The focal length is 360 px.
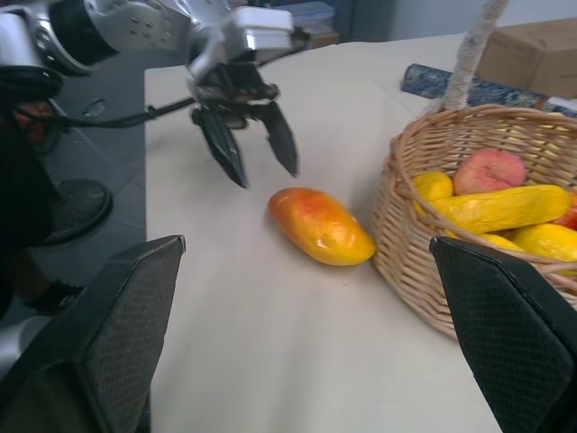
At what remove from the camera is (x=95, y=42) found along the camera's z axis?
30.7 cm

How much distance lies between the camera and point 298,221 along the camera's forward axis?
1.008 ft

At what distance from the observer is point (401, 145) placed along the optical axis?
0.277m

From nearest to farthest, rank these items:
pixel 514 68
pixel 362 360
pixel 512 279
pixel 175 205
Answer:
pixel 512 279 → pixel 362 360 → pixel 175 205 → pixel 514 68

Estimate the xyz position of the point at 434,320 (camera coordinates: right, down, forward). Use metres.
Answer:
(0.115, 0.079, 0.269)

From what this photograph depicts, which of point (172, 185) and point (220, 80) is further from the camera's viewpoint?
point (172, 185)

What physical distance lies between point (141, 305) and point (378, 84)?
1.995 ft

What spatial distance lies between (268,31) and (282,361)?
23.2 cm

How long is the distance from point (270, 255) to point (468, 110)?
0.737 ft

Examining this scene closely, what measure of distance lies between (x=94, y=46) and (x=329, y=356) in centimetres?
32.4

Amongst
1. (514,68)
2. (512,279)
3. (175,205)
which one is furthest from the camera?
(514,68)

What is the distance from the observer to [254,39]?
0.778 ft

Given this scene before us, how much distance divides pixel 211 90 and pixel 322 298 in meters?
0.191

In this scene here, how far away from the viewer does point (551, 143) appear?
32.6 centimetres

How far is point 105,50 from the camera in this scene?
315mm

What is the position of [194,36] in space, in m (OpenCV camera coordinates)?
(-0.074, -0.151, 0.299)

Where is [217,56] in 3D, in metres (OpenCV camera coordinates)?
(-0.048, -0.119, 0.265)

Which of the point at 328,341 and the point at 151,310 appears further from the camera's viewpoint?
the point at 328,341

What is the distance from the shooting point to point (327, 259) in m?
0.296

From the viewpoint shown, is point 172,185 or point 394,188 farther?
point 172,185

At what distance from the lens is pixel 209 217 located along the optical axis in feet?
1.198

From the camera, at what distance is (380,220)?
289mm

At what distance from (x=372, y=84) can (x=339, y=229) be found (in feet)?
1.299
